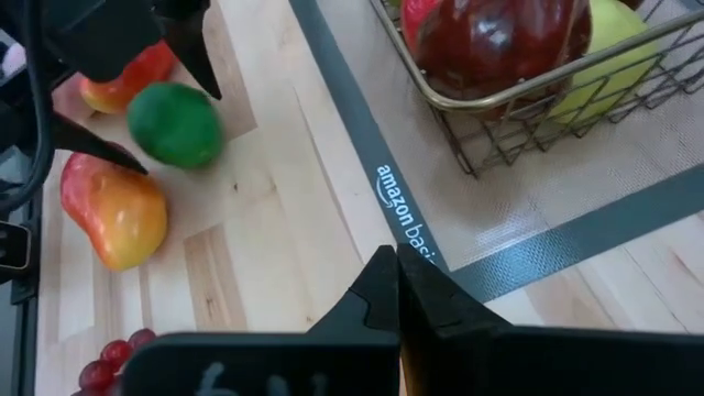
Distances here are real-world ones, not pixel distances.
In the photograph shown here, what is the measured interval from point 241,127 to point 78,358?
0.224 m

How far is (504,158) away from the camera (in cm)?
25.3

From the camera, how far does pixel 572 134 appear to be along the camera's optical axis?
0.249 metres

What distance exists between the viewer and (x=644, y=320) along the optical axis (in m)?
0.199

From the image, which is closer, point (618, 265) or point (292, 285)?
point (618, 265)

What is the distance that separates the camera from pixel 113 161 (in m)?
0.251

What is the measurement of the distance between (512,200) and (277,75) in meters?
0.238

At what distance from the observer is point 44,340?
286 mm

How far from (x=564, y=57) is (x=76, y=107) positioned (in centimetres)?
41.9

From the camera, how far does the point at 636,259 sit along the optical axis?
212 millimetres

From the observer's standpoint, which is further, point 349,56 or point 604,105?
point 349,56

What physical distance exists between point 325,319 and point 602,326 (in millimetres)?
207

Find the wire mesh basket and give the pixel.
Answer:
(516,110)

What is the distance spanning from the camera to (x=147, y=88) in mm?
280

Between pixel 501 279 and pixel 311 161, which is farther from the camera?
pixel 311 161

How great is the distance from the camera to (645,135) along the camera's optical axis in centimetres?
23.8

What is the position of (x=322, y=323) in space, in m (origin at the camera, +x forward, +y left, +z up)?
(0.062, 0.006, -0.021)

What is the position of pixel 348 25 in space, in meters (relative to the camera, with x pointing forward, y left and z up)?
(0.342, 0.011, 0.171)
